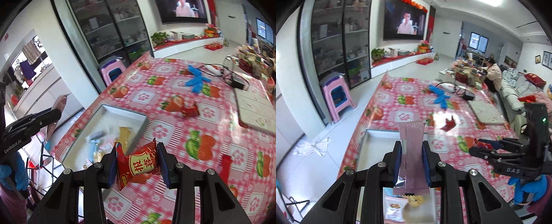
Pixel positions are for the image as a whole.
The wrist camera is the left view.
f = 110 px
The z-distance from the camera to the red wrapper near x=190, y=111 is 11 inches.
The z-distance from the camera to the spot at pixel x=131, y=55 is 58 inches.
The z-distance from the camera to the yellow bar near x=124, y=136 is 12 inches.
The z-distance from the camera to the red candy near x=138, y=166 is 4 inches.
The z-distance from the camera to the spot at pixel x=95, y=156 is 11 inches.
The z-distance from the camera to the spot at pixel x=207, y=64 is 17 inches.
